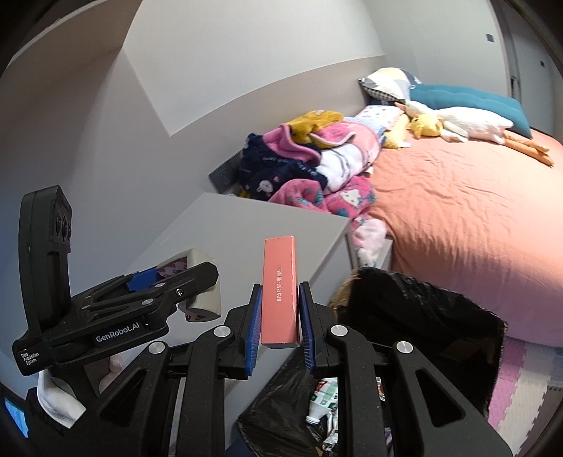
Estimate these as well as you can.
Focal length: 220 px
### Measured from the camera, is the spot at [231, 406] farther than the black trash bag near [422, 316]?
No

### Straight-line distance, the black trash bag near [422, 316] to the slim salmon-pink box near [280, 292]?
Around 13.3 inches, point to point.

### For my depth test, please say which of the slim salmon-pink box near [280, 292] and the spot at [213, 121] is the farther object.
the spot at [213, 121]

